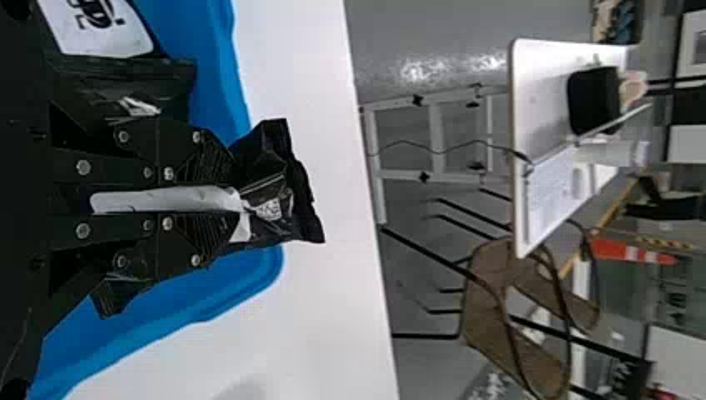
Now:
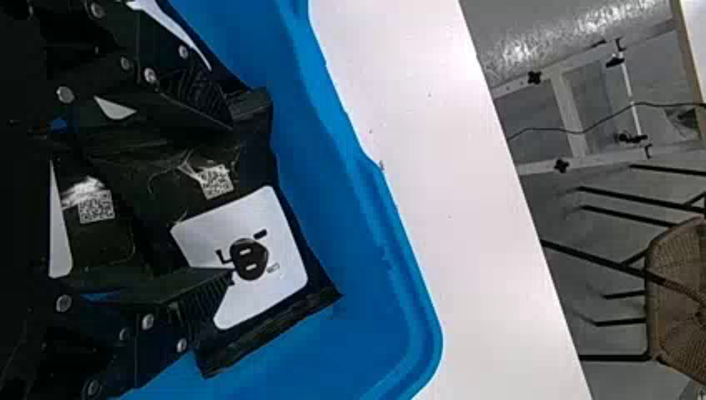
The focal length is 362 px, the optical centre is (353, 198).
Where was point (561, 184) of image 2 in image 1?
[427, 193]
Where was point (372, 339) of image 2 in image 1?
[236, 258]
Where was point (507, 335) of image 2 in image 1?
[338, 284]
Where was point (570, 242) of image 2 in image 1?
[424, 243]
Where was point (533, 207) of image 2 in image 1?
[400, 209]
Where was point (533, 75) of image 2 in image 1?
[417, 98]
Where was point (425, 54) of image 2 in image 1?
[315, 68]
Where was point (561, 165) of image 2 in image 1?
[424, 177]
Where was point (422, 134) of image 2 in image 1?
[301, 125]
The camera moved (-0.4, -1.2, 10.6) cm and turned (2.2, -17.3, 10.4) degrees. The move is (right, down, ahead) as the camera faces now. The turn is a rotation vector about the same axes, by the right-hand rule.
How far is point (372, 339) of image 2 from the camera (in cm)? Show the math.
Same point in image 1: (236, 258)
Lens distortion: small
Corrected for the turn = (236, 258) rotated by (-2.2, 17.3, -10.4) degrees = (361, 279)
Disparity in y = 279 - 339 = -60 px
Pixels from centre = 279 - 198 = 81 px
Depth = (focal length * move down - pixels from centre * move ahead) / disparity = (362 * (-1.2) - 81 * 10.6) / (-60) = (-434.4 - 858.6) / (-60) = -1293 / (-60) = 21.6 cm
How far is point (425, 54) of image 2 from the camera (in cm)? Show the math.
Same point in image 1: (315, 68)
Lens distortion: small
Corrected for the turn = (315, 68) rotated by (-2.2, 17.3, -10.4) degrees = (403, 82)
Disparity in y = 82 - 54 = 28 px
Pixels from centre = 82 - 198 = -116 px
Depth = (focal length * move down - pixels from centre * move ahead) / disparity = (362 * (-1.2) - (-116) * 10.6) / 28 = (-434.4 - (-1229.6)) / 28 = 795.2 / 28 = 28.4 cm
